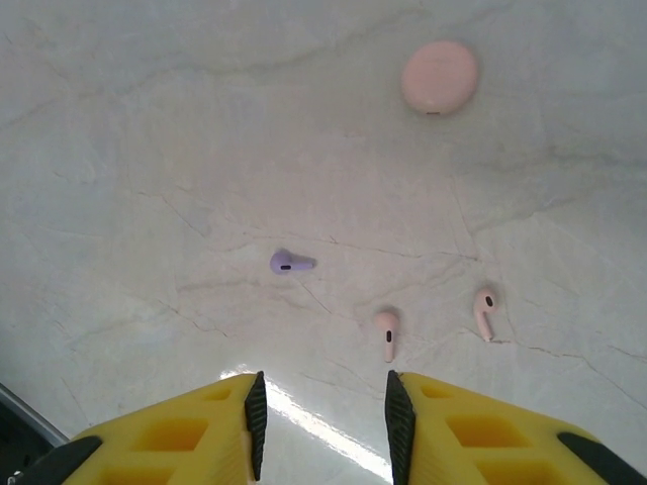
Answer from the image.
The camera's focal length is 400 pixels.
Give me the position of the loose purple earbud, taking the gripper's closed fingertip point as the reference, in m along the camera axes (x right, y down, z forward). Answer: (-0.021, -0.021, 0.201)
